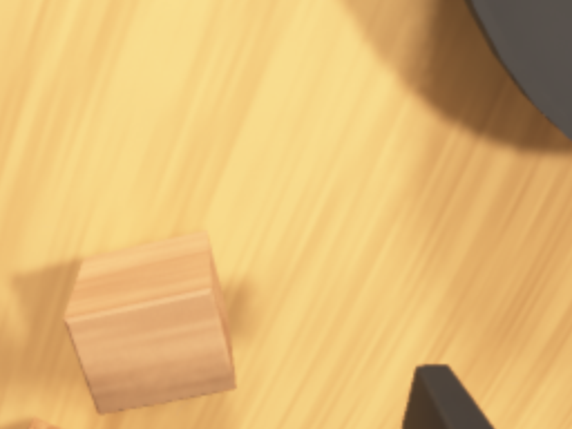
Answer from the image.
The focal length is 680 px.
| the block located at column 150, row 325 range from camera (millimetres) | 152 |
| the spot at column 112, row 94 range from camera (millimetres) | 171 |
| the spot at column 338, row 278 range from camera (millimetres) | 197 |
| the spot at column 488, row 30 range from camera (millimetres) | 138 |
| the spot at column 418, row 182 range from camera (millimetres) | 191 |
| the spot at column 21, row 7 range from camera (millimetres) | 159 |
